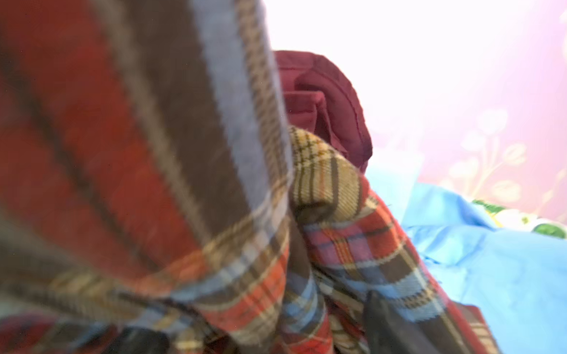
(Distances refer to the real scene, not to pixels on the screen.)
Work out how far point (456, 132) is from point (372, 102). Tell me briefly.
About 9.1 cm.
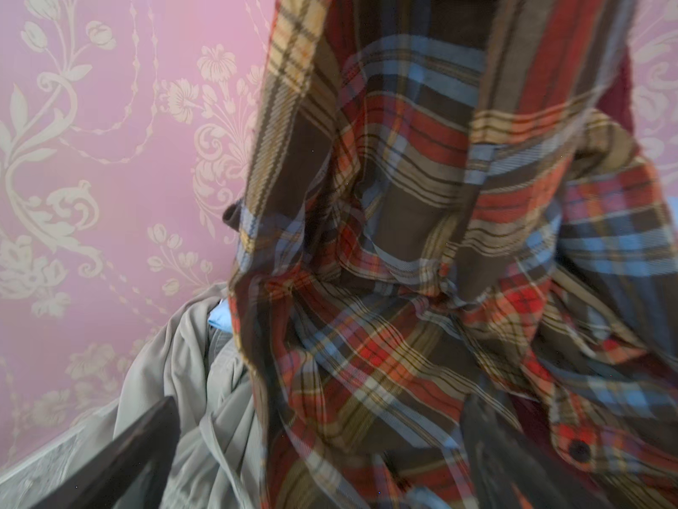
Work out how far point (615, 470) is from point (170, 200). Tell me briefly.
About 47.1 cm.
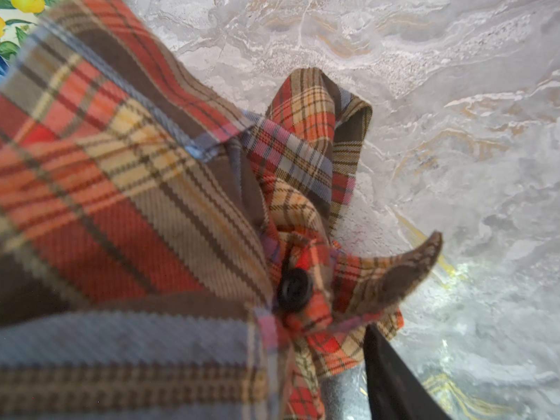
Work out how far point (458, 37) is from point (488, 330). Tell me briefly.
About 17.5 cm.
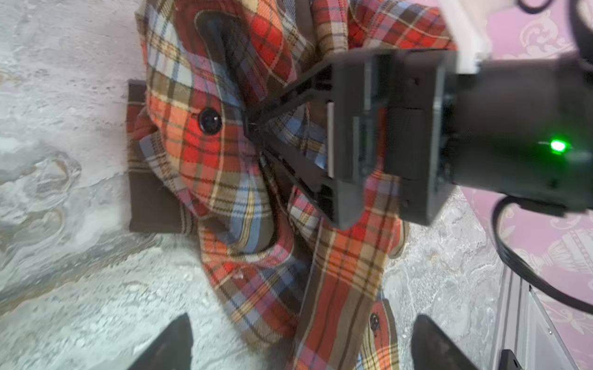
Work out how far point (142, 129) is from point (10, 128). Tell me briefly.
About 6.5 cm.
